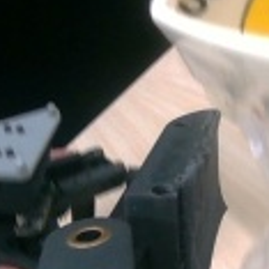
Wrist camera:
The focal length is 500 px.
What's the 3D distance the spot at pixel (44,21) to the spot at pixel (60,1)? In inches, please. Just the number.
2.5
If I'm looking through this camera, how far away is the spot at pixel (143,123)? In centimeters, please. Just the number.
50.6
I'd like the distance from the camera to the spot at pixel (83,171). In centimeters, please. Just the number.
38.2
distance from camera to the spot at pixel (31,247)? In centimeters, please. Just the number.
33.2
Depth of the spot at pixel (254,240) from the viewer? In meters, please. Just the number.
0.311
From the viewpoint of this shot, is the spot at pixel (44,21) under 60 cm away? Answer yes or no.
no
